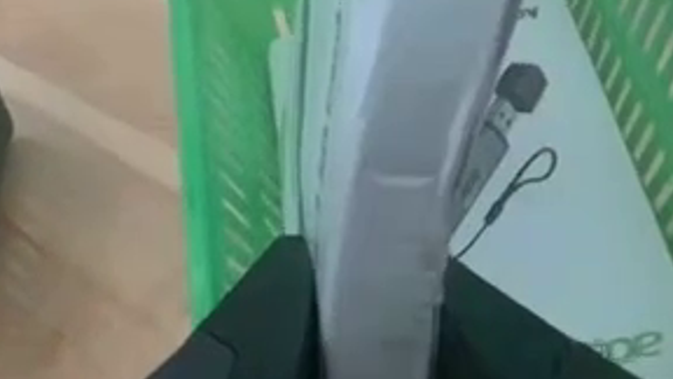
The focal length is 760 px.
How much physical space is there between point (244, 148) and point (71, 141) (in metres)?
0.085

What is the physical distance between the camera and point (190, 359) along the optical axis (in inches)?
2.74

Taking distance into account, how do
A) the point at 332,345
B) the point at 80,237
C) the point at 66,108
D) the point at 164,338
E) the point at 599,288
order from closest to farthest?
the point at 332,345 → the point at 599,288 → the point at 164,338 → the point at 80,237 → the point at 66,108

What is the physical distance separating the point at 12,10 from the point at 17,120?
0.179 feet

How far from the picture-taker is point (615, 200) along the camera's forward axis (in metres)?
0.184

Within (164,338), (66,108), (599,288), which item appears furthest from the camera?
(66,108)

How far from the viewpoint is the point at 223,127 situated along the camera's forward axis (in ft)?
0.589

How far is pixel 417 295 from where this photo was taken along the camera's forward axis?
76 millimetres

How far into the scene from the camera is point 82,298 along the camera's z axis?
214mm

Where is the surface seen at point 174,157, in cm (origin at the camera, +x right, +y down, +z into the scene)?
(-5.0, -1.0, 23.2)

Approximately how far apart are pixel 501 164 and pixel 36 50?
17.1 cm

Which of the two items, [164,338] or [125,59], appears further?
[125,59]

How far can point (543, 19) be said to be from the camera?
0.212 m

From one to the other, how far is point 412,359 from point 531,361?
12mm

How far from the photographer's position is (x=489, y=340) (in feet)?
0.258

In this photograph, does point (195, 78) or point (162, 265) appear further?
point (162, 265)

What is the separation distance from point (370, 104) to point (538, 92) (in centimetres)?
14.4

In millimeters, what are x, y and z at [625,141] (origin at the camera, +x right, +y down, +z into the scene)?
(71, -12, 191)

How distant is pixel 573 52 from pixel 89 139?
0.149 m

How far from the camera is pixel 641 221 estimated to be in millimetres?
180

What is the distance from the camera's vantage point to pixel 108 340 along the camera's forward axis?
206 mm

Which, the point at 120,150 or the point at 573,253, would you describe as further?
the point at 120,150

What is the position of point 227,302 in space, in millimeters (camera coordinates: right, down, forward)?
(-12, 12, 82)
